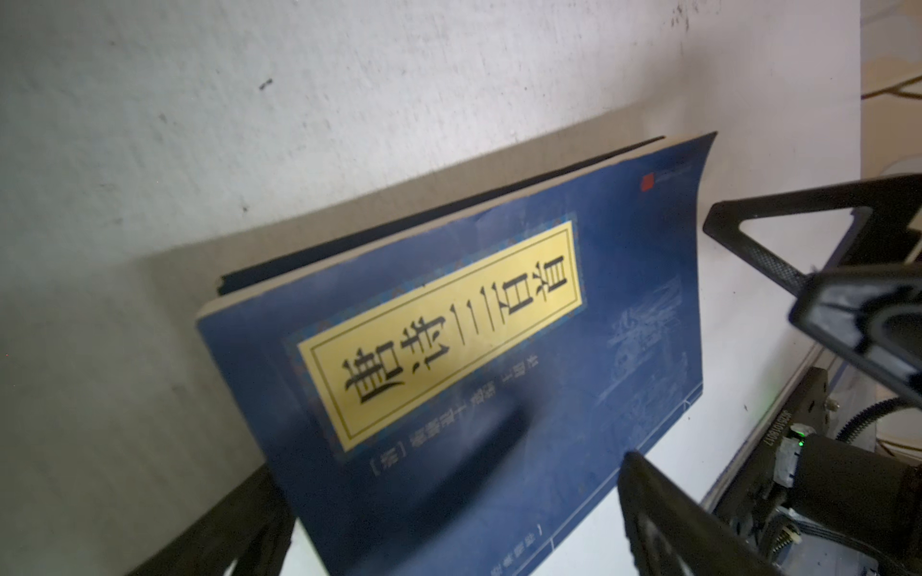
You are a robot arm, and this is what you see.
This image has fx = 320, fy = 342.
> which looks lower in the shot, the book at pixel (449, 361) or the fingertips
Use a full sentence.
In the shot, the fingertips appear lower than the book at pixel (449, 361).
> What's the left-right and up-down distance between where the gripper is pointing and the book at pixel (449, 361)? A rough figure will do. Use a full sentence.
To center the book at pixel (449, 361) on the tool axis, the gripper moves 0 cm to the left and 3 cm up.
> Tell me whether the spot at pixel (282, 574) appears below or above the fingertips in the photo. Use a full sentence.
In the photo, the spot at pixel (282, 574) is below the fingertips.
